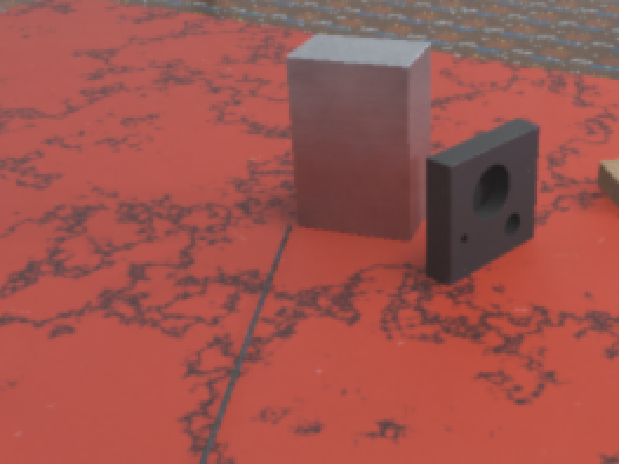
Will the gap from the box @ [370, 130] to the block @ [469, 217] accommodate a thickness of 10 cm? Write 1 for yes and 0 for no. 0
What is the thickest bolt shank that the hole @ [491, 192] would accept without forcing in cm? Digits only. 4
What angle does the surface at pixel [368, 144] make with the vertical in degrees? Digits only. 0
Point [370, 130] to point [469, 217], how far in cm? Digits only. 11
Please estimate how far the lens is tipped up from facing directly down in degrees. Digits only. 62
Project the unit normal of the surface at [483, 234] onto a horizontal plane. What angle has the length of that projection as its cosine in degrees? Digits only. 0
